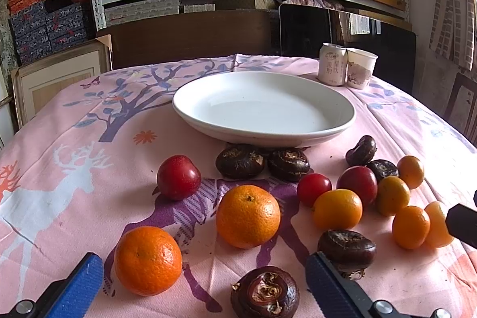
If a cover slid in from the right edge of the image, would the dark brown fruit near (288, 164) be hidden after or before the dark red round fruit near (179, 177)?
Before.

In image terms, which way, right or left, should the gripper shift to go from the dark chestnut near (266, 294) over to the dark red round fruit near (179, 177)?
Left.

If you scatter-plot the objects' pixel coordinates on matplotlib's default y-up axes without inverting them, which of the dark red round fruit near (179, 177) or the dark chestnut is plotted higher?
The dark chestnut.

